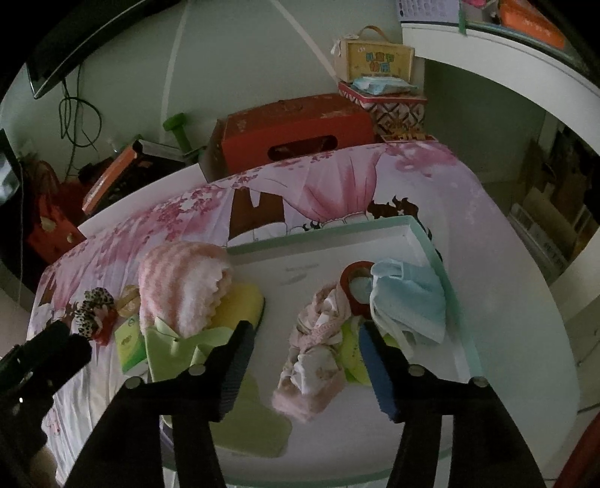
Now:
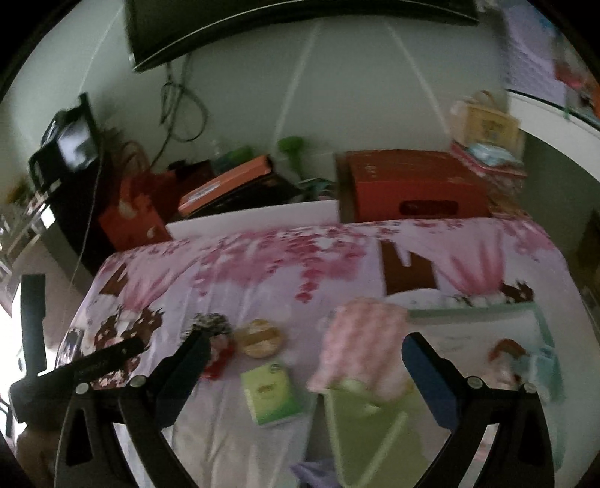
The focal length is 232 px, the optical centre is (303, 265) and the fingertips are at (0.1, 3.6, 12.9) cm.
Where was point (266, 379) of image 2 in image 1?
[126, 333]
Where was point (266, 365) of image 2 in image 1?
[127, 321]
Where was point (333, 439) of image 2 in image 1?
[153, 376]
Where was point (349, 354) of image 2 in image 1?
[145, 292]
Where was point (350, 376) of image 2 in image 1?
[154, 314]
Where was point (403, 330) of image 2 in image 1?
[187, 264]
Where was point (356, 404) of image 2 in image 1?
[166, 342]
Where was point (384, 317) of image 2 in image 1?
[174, 254]
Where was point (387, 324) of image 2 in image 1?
[173, 260]
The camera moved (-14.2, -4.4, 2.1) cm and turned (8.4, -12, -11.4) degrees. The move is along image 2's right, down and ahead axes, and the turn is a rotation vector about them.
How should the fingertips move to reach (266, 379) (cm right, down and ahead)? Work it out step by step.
Same point in image 1: (126, 333)
Lens distortion: too large to triangulate
Depth by eye: about 21.6 cm
Right of the camera: about -3.9 cm
Down from the camera: about 11.8 cm
From the fingertips = (right, down, depth) - fingertips = (-3.9, 11.8, 21.6) - (0.1, 3.6, 12.9) = (-4.0, 8.2, 8.7) cm
Would the fingertips close on that exact spot? no
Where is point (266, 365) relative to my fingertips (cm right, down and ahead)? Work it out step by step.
Same point in image 1: (127, 321)
Lens distortion: too large to triangulate
Depth by eye: about 22.7 cm
Right of the camera: about -4.0 cm
Down from the camera: about 10.6 cm
From the fingertips = (right, down, depth) - fingertips = (-4.0, 10.6, 22.7) - (0.1, 3.6, 12.9) = (-4.1, 7.0, 9.8) cm
Would the fingertips close on that exact spot? no
